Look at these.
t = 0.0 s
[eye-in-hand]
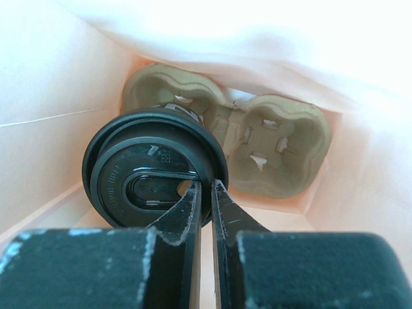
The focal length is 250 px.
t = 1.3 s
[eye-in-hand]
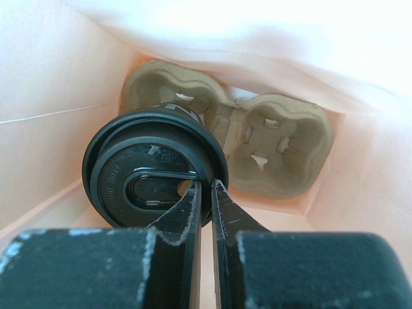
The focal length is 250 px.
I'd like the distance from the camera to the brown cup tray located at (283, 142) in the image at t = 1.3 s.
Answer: 11.7 in
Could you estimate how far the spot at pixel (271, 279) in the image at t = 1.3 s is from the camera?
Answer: 1.2 in
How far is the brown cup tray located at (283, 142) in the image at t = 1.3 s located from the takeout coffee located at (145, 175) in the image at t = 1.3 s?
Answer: 8.0 in
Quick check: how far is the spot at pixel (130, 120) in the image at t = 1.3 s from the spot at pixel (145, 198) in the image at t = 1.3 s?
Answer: 1.8 in
